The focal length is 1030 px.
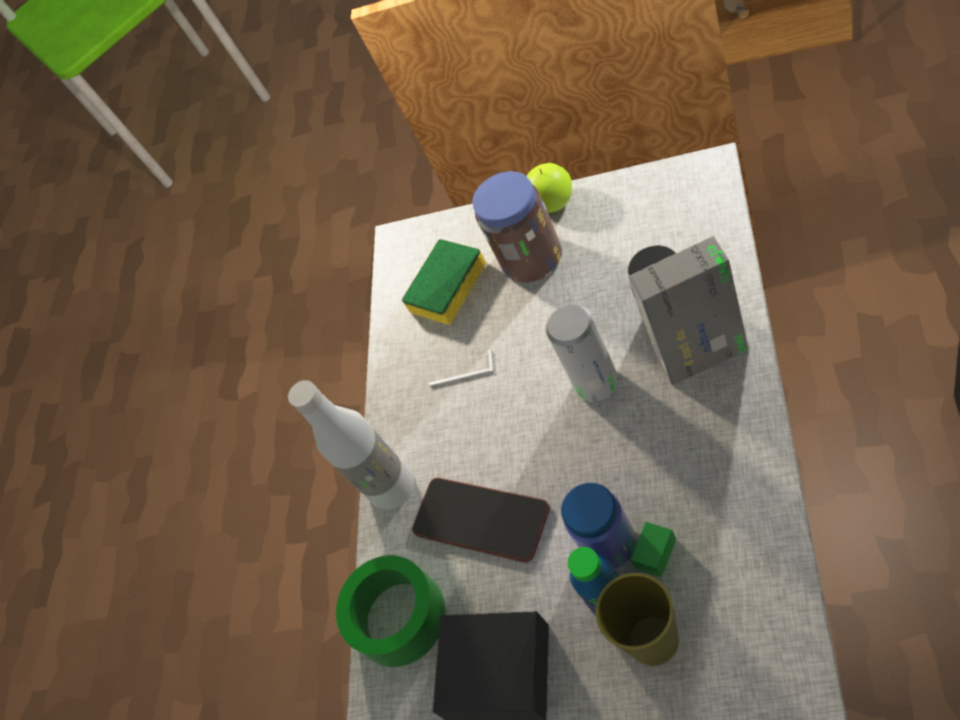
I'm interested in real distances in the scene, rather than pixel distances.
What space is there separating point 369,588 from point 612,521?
0.298 metres

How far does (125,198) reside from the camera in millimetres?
3005

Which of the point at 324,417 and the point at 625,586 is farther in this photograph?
the point at 324,417

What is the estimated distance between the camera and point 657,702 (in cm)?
100.0

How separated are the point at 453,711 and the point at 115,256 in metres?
2.213

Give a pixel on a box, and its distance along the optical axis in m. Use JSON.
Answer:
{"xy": [691, 310], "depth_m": 1.071}

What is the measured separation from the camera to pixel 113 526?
2.390m

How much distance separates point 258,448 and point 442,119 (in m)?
0.988

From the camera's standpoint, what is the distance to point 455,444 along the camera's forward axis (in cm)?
122.7

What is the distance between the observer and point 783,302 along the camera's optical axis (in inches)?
83.25

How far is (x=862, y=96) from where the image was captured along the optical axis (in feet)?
7.607

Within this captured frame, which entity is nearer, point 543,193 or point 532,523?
point 532,523

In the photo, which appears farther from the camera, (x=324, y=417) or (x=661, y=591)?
(x=324, y=417)

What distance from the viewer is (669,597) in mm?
950

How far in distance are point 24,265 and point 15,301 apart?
0.427 feet

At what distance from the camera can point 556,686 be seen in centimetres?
104.0

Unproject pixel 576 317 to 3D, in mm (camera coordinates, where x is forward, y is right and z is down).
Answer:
(1099, 103, -45)

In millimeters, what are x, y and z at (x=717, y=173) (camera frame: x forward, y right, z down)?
(1307, 301, -237)
